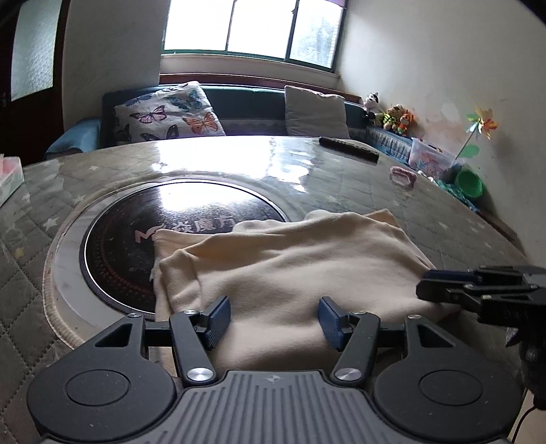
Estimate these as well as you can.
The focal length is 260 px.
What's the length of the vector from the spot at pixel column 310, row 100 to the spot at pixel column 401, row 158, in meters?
0.90
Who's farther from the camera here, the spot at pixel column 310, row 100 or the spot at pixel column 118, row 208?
spot at pixel column 310, row 100
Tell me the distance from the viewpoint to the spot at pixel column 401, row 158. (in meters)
1.89
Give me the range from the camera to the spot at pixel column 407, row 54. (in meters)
1.68
